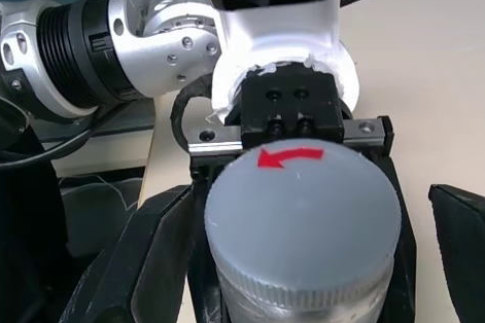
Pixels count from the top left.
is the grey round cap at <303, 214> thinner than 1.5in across No
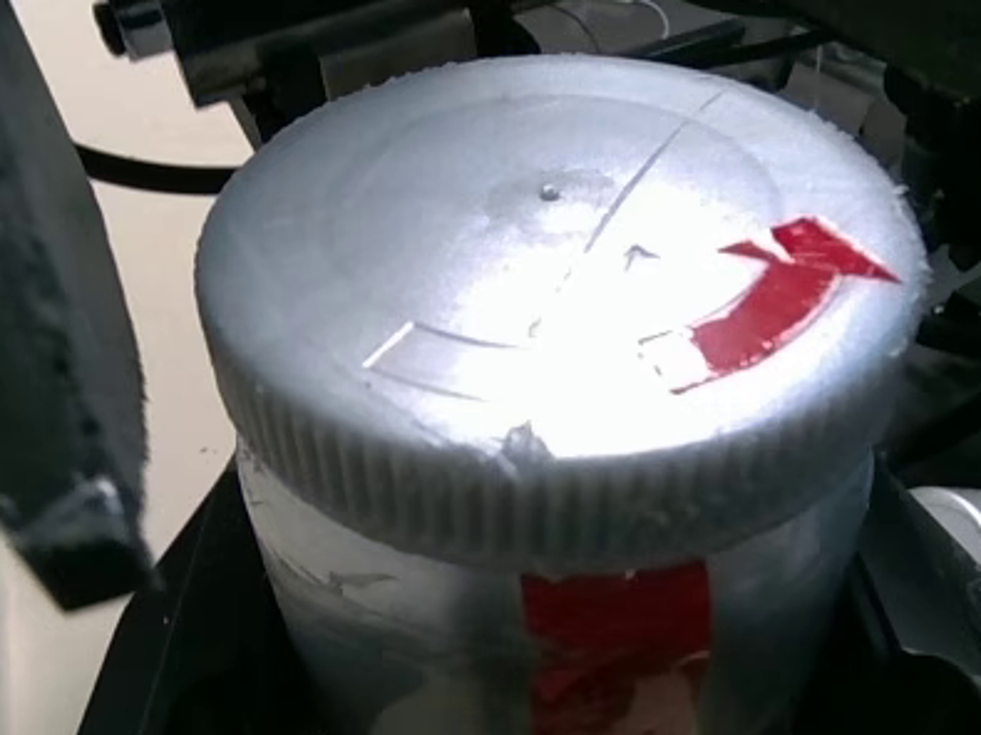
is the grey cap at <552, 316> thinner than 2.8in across Yes
